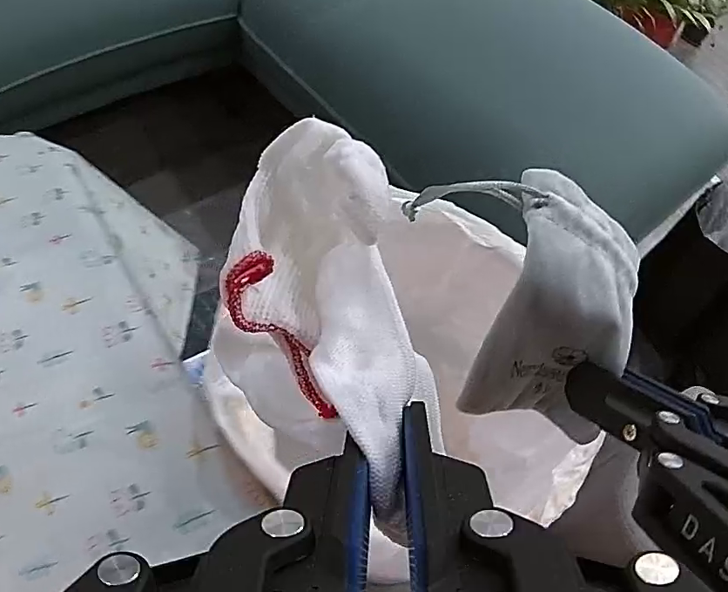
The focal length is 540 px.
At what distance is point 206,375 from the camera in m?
0.28

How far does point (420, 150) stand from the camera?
2.107 ft

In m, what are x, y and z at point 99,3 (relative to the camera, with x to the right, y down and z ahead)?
(-0.439, -0.471, 0.707)

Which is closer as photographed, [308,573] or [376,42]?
[308,573]

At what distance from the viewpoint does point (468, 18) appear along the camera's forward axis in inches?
28.98

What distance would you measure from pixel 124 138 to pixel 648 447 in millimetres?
1168

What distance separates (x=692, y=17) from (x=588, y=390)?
191.7 centimetres

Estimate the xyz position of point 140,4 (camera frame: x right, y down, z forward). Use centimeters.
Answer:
(-38.0, -48.1, 74.7)

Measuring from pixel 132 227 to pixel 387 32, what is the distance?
1.460 ft

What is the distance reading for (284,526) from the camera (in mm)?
80

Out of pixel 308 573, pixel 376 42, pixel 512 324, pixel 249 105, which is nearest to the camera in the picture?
pixel 308 573

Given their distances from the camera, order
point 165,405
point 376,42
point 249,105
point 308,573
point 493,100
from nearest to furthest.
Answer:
point 308,573 → point 165,405 → point 493,100 → point 376,42 → point 249,105

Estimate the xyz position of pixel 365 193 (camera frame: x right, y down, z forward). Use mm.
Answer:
(0, -26, 134)

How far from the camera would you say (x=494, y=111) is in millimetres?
622

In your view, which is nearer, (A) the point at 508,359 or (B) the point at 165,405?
(A) the point at 508,359

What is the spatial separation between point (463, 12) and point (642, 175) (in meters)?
0.37

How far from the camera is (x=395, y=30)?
0.70m

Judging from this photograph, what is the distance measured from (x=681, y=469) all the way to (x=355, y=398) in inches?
3.22

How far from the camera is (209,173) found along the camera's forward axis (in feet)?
3.44

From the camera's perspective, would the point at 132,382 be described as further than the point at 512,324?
Yes

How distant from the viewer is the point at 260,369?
0.505ft

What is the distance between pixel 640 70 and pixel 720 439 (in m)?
0.87

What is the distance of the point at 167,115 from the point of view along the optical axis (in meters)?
1.12
